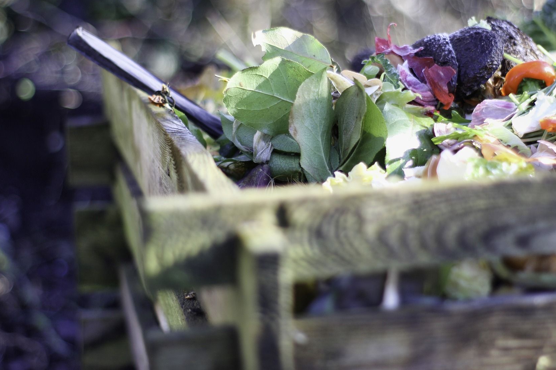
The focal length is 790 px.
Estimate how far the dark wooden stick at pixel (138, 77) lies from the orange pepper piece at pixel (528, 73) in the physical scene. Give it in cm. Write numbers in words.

Fifty centimetres

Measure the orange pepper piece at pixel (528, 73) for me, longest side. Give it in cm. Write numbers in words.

Seven centimetres

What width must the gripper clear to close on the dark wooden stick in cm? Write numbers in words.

Three centimetres

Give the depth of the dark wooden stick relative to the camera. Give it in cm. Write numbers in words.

One hundred two centimetres

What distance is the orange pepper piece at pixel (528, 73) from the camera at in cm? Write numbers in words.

One hundred centimetres

